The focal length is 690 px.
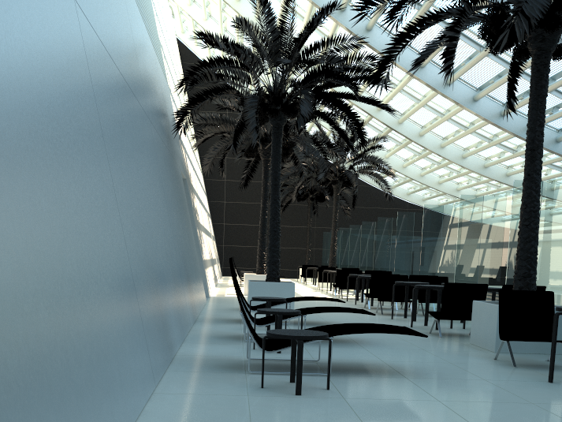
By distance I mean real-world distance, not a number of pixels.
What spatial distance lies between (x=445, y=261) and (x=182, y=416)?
13478mm

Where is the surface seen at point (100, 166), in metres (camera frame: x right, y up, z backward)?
(-1.40, 0.34, -5.46)

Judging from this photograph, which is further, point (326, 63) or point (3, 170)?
point (326, 63)

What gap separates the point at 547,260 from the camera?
1178 centimetres

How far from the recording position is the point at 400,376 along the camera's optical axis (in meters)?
6.93

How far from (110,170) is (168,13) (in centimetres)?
2931

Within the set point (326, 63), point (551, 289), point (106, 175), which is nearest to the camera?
point (106, 175)

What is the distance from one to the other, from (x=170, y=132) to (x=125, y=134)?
8676 mm

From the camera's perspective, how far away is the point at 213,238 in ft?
117

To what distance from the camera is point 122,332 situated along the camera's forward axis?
190 inches

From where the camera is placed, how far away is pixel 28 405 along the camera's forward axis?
2540mm

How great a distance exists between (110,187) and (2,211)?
2.95 metres

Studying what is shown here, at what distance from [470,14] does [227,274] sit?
103 ft

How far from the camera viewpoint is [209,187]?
40.0 meters

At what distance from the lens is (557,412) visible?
5.47m

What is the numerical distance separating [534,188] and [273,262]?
668cm

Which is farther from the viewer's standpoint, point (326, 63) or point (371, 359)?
point (326, 63)

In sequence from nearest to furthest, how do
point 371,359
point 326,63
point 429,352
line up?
point 371,359 < point 429,352 < point 326,63

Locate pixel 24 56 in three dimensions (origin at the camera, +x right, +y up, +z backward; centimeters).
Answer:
(-135, 79, -379)

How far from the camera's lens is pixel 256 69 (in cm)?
1489

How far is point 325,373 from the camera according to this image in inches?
267

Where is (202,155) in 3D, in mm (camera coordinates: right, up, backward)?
(-4467, 3029, -40076)

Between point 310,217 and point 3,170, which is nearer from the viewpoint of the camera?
point 3,170
